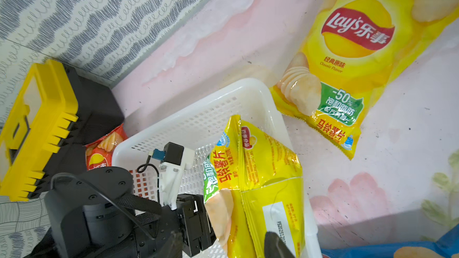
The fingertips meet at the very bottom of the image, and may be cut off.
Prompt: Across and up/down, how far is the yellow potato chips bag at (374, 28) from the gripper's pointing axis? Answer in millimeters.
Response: It's 190 mm right and 110 mm up.

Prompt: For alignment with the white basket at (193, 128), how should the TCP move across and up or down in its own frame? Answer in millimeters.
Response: You'd move 57 mm left and 40 mm down.

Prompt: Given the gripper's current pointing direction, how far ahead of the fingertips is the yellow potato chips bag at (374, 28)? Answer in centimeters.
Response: 19.6 cm ahead.

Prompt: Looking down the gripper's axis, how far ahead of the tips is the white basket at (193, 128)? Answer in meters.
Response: 0.251 m along the approach axis.

